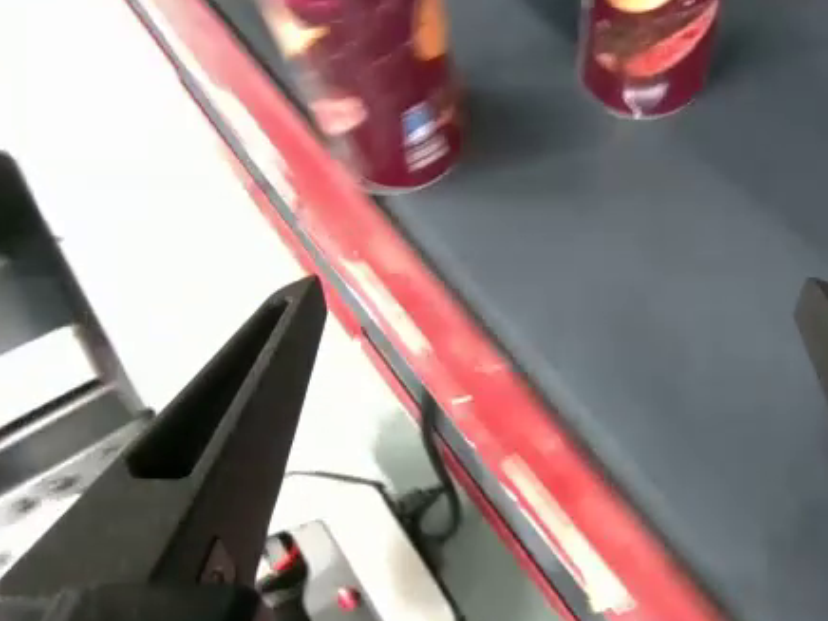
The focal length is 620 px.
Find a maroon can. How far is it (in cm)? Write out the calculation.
Position in the image: (650, 14)
Edge pixels: (582, 47), (711, 47)
Apparent size = 711 - 582 = 129 px
Real size ≈ 5.8 cm
Depth = focal length × real size / apparent size = 620 × 5.8 / 129 = 27.9 cm
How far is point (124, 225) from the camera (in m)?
1.437
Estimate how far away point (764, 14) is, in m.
0.338
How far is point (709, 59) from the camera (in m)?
0.296
